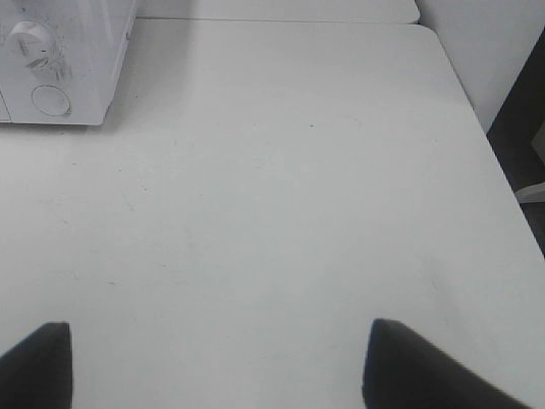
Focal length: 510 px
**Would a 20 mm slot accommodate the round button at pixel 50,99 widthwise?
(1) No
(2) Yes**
(1)

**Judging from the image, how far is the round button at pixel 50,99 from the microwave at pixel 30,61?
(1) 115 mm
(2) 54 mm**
(2)

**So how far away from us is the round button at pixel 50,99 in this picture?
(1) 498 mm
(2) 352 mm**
(1)

